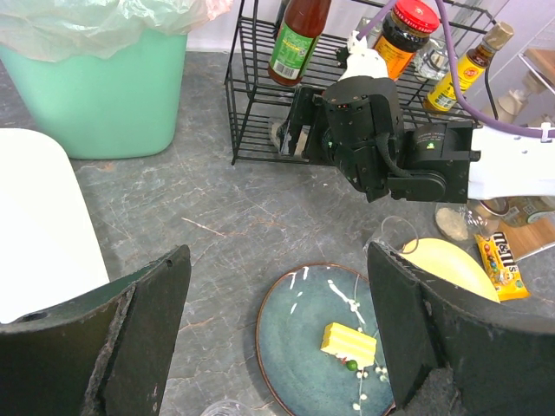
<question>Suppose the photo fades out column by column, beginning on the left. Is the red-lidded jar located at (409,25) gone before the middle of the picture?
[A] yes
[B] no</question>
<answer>[B]</answer>
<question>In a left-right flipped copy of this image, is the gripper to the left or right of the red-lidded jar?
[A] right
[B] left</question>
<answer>[A]</answer>
